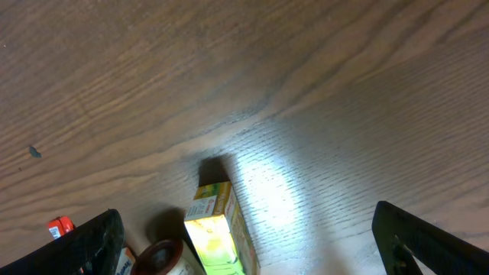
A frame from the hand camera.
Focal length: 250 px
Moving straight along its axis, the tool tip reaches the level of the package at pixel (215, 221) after 9.4 cm.
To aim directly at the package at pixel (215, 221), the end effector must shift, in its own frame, down.
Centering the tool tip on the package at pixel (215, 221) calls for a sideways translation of 2.4 cm to the left.
